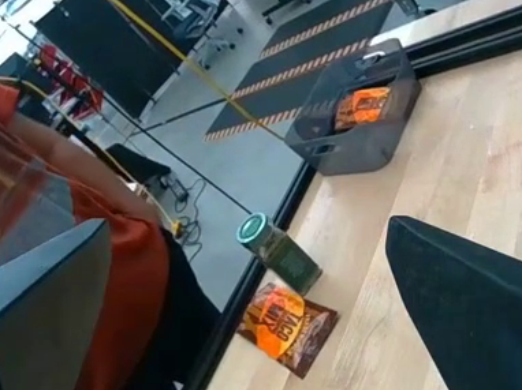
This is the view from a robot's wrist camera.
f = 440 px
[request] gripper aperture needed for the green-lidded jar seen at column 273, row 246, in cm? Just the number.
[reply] 4.4
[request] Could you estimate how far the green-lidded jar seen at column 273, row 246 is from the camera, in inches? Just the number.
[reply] 20.0
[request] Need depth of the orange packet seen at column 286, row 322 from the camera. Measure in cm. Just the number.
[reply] 51.0
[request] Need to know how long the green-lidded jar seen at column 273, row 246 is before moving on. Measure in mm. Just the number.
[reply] 113
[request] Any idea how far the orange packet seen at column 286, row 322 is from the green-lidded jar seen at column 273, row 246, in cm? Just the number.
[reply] 9.0
